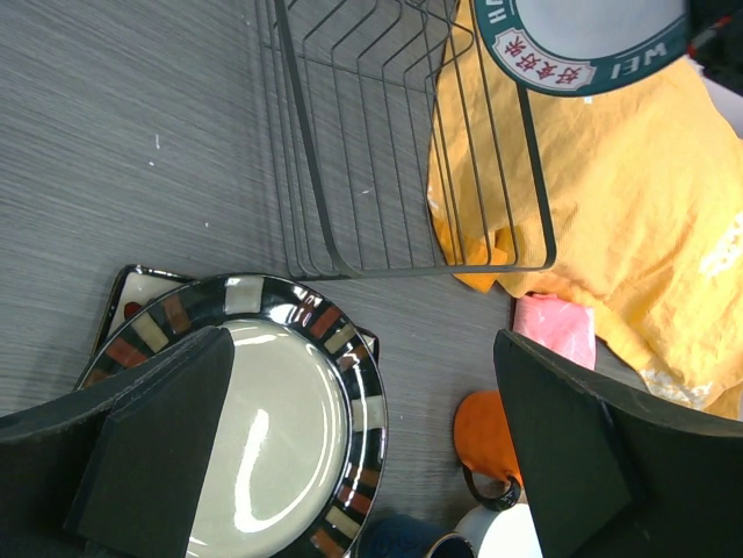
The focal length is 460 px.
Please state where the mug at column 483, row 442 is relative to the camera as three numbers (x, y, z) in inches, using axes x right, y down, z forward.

4.1, 6.0, 16.9

